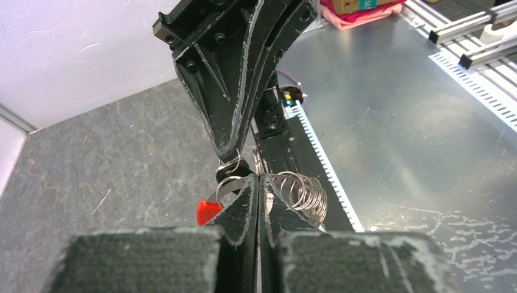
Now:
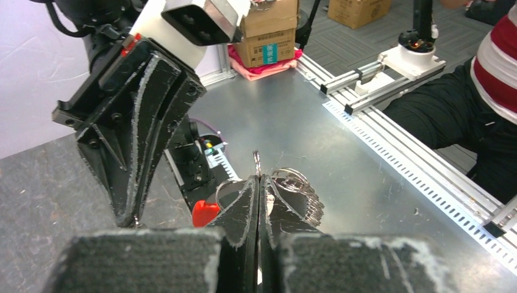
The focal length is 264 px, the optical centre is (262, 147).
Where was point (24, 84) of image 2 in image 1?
[135, 34]
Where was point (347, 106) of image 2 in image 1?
[463, 58]
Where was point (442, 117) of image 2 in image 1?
out of view
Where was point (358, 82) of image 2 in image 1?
[487, 26]
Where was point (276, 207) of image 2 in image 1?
on the gripper
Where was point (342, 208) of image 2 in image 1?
[434, 178]
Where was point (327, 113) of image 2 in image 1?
[434, 67]
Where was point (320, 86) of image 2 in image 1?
[430, 34]
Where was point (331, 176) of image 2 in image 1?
[426, 139]
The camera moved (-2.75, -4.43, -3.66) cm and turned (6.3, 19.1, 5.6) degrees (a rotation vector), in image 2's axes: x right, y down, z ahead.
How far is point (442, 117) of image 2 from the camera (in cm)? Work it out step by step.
Same point in image 1: out of view, so can't triangulate
Depth by eye ≈ 75.3 cm
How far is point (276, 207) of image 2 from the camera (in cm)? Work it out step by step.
Same point in image 1: it moves with the camera, so can't triangulate
Depth by eye ≈ 9.5 cm
